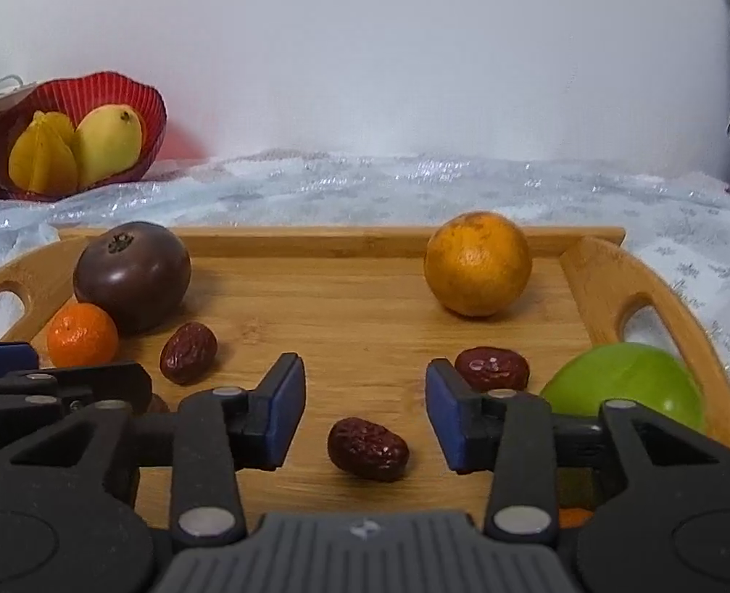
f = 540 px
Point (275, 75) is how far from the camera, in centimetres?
Close to 60.9 centimetres.
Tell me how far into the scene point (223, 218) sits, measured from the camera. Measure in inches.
That's 16.5 inches.
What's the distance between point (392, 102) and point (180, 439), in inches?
23.4 inches
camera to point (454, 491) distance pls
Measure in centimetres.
It's about 17.9 centimetres away.
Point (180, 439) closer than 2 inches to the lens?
nope
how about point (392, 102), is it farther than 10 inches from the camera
yep
